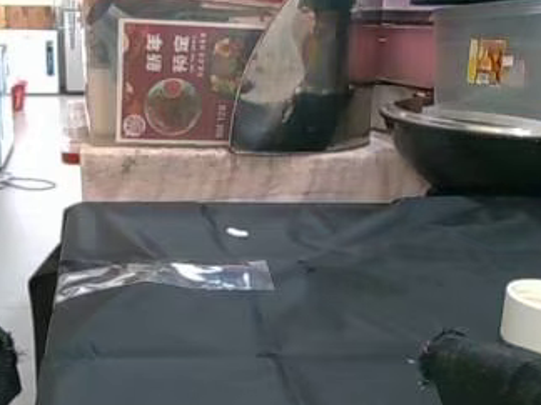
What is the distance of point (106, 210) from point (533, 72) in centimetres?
46.8

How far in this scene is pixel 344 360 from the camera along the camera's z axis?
1.277 feet

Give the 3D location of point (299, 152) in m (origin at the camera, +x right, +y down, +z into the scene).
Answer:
(0.039, -0.069, 0.999)

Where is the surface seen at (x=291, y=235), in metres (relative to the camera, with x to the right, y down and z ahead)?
(0.017, 0.031, 0.613)

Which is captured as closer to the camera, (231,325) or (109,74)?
(231,325)

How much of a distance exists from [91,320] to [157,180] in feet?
1.814

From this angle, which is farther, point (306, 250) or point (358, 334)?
point (306, 250)

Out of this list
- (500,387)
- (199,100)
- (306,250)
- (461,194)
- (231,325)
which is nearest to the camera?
(500,387)

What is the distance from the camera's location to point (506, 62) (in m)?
0.797

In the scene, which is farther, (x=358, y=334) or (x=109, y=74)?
(x=109, y=74)

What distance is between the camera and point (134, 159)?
0.937 metres

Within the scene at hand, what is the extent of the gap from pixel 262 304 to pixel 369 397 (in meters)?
0.121

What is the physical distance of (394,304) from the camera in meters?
0.476

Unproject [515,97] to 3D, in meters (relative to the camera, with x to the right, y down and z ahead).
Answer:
(0.262, -0.111, 0.790)

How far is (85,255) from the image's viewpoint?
0.519m

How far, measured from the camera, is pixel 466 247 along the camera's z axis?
0.615 metres

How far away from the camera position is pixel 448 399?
0.103 m

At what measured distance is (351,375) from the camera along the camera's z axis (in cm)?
37.3

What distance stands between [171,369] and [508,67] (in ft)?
1.911

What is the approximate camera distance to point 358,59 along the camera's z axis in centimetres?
105.6

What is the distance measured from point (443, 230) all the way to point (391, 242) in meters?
0.069

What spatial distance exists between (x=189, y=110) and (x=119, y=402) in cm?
68.0

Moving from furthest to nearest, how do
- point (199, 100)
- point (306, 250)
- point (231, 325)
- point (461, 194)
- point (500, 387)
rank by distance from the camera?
1. point (199, 100)
2. point (461, 194)
3. point (306, 250)
4. point (231, 325)
5. point (500, 387)
